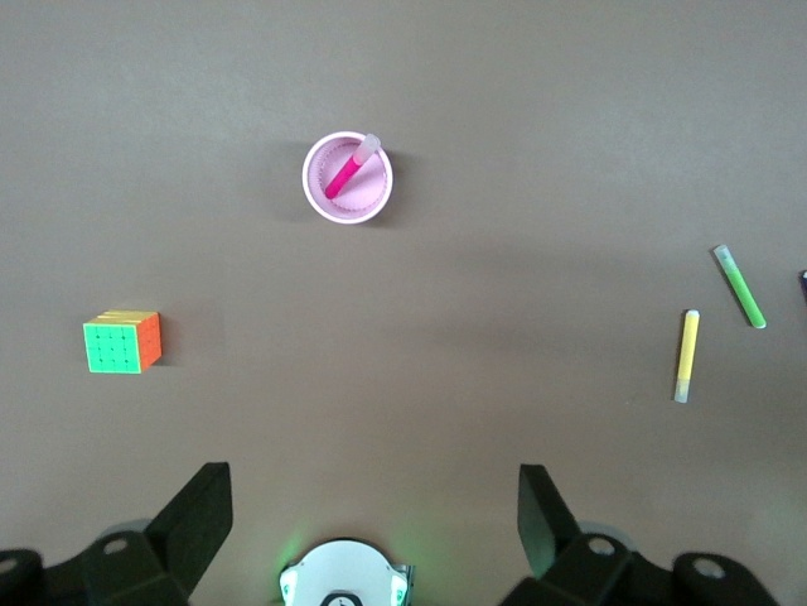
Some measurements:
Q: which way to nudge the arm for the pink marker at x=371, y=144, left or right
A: Left
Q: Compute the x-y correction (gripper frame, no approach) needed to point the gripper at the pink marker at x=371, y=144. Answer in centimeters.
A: Left by 2.5 cm, then up by 19.3 cm
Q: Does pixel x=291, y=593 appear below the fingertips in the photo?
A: Yes
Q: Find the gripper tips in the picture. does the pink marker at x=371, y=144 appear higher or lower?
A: Higher
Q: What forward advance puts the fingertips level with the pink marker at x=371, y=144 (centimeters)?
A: 32.7 cm
